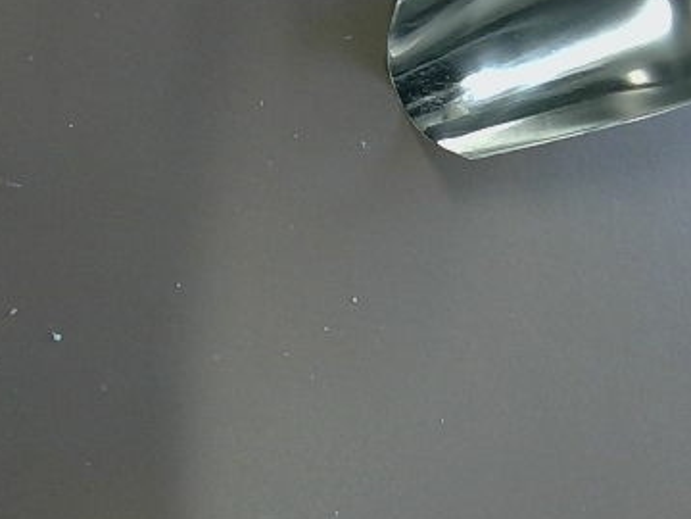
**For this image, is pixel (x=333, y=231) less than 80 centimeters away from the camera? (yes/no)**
Yes.

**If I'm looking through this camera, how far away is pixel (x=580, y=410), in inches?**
Around 14.5 inches.

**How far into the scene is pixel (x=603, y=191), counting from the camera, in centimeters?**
Roughly 36.1 centimeters.

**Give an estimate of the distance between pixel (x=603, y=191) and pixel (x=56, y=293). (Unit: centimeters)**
Just about 22.4 centimeters.

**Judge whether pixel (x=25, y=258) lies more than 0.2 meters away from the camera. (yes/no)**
Yes.

